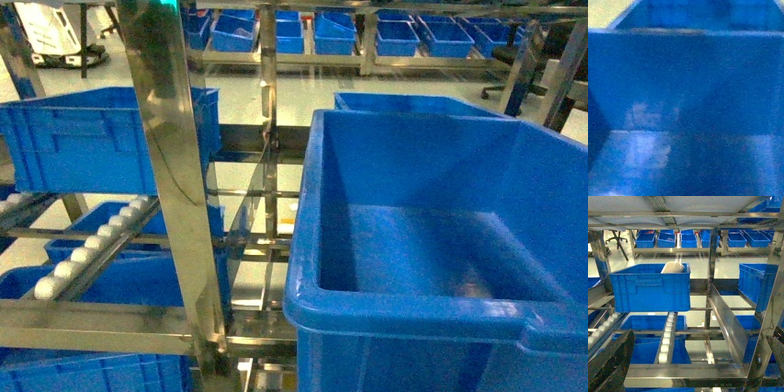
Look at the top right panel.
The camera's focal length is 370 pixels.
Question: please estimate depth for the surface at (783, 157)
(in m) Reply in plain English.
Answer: The surface at (783, 157) appears at a camera distance of 0.462 metres.

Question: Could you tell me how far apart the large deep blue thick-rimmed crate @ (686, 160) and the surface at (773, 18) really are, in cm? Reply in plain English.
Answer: The direct distance between the large deep blue thick-rimmed crate @ (686, 160) and the surface at (773, 18) works out to 42.9 centimetres.

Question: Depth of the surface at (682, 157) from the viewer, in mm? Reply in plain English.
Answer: From where the picture was taken, the surface at (682, 157) is about 559 millimetres away.

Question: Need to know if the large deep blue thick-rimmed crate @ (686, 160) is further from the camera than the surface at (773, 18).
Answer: no

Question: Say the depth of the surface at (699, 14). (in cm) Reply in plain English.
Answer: The depth of the surface at (699, 14) is 95.0 centimetres.

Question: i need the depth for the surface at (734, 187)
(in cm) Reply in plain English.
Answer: The estimated depth of the surface at (734, 187) from the camera is 49.5 centimetres.

